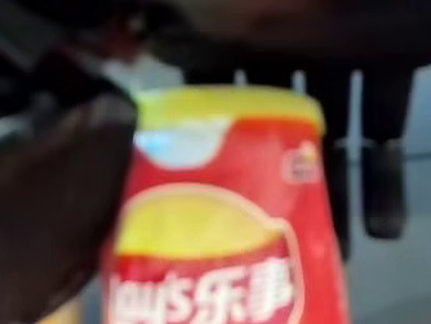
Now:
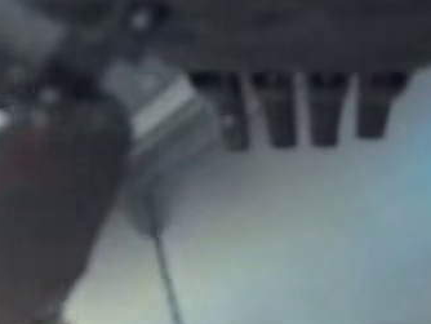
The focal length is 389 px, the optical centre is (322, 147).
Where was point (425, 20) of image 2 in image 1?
on the gripper
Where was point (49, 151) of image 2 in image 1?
on the gripper
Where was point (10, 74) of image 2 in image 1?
moved
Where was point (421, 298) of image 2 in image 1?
hidden
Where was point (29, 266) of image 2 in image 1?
on the gripper
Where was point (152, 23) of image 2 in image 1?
on the gripper
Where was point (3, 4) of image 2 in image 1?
on the gripper
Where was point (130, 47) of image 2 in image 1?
on the gripper
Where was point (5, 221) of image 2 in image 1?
on the gripper
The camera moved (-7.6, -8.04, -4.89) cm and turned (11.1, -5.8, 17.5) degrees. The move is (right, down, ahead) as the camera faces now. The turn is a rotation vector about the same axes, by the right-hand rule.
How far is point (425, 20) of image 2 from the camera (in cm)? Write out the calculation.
Same point in image 1: it moves with the camera, so can't triangulate
Depth by eye ≈ 6.4 cm
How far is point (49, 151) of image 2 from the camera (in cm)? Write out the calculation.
Same point in image 1: it moves with the camera, so can't triangulate
Depth by eye ≈ 8.1 cm
